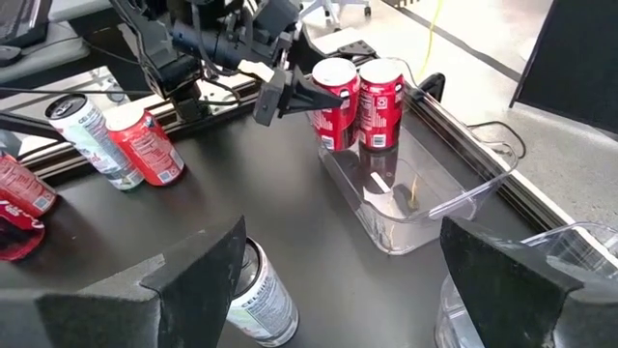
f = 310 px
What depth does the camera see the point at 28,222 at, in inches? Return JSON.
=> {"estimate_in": 17.9}
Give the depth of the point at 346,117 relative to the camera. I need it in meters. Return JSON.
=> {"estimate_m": 0.415}
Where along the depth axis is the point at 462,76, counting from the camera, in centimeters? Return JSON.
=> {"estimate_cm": 192.2}
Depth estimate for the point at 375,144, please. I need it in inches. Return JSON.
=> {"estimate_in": 19.1}
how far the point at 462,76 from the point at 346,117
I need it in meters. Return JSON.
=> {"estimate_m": 1.820}
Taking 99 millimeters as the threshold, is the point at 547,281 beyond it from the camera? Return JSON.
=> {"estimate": false}
